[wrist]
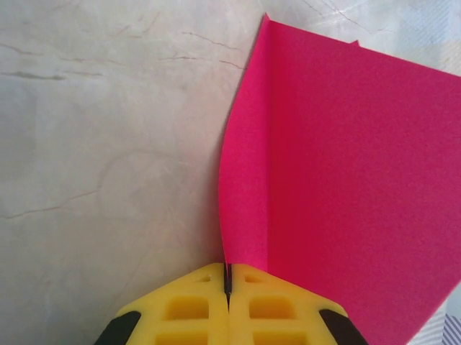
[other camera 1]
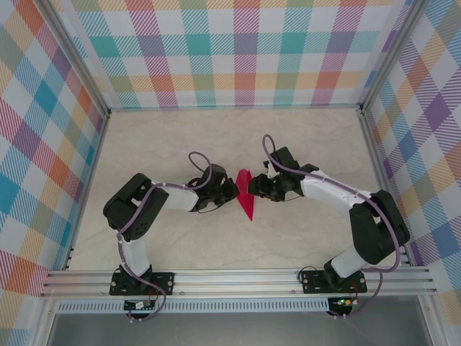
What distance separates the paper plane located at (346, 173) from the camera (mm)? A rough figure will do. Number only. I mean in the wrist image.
102
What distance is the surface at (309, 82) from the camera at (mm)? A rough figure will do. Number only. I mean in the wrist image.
102
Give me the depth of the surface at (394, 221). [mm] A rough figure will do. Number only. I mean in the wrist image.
101
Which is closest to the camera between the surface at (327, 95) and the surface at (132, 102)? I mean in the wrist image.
surface at (132, 102)
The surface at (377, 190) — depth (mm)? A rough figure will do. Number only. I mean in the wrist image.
101
